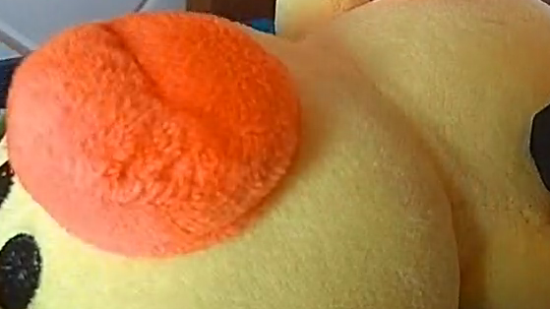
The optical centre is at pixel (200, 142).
### how far is the yellow duck plush from the camera along each axis (x right, y down, z forward)? give three numbers in mm.
(14, 17, 81)

### Tell me the coordinates of the orange beak in the camera's frame of reference, where the axes are x right, y down, z forward, in mm.
(-6, -2, 78)

